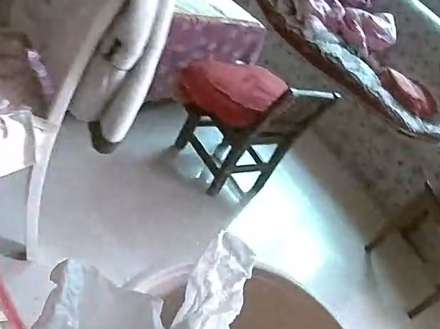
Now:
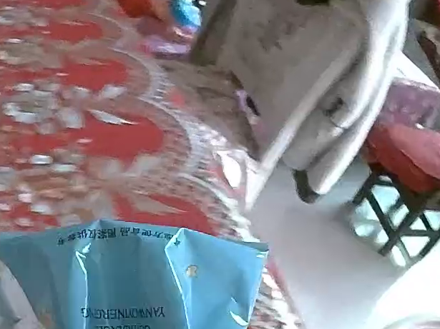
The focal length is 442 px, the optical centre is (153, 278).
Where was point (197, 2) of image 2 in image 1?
out of view
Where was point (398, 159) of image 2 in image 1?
[214, 97]
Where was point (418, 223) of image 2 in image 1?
[246, 158]
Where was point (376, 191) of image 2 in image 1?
[199, 132]
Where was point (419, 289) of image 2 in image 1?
[255, 224]
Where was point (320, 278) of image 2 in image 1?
[144, 228]
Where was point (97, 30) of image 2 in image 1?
out of view
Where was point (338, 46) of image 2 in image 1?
out of view
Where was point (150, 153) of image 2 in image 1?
out of view
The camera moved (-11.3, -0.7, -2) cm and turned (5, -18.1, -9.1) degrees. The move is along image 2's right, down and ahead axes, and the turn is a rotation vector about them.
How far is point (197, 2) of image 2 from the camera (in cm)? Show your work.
In image 1: out of view, so can't triangulate
Estimated depth ≈ 111.0 cm
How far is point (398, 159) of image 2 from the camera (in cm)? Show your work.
In image 1: (214, 97)
Lens distortion: too large to triangulate
Estimated depth ≈ 120.4 cm
